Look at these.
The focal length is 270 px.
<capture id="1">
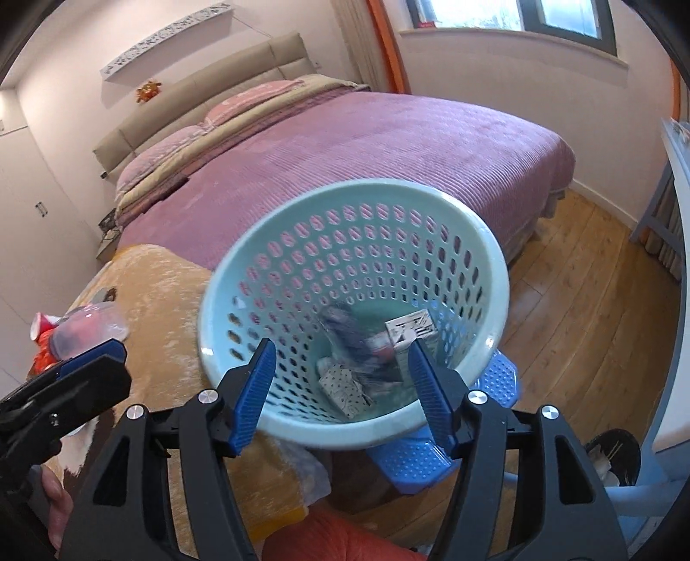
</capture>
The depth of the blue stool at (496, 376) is 34 centimetres.
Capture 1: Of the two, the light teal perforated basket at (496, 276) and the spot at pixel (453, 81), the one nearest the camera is the light teal perforated basket at (496, 276).
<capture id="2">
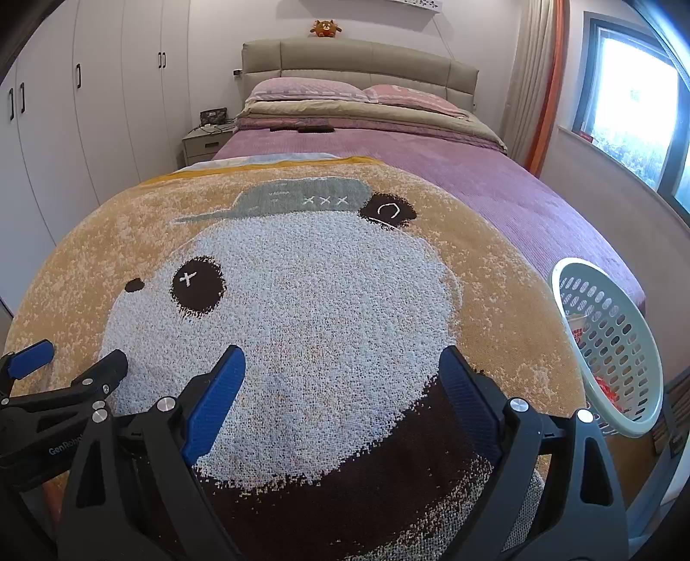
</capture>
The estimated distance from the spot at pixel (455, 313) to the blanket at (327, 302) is 9 centimetres.
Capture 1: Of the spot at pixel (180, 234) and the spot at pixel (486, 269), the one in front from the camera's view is the spot at pixel (486, 269).
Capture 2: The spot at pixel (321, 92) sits 126 centimetres from the camera.
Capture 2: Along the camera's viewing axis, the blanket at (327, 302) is 17 centimetres out.
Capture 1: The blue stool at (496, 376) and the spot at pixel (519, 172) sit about 54 centimetres from each other.
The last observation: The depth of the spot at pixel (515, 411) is 6 centimetres.
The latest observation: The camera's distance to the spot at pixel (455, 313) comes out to 17 centimetres.
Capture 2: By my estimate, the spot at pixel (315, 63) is 146 centimetres from the camera.
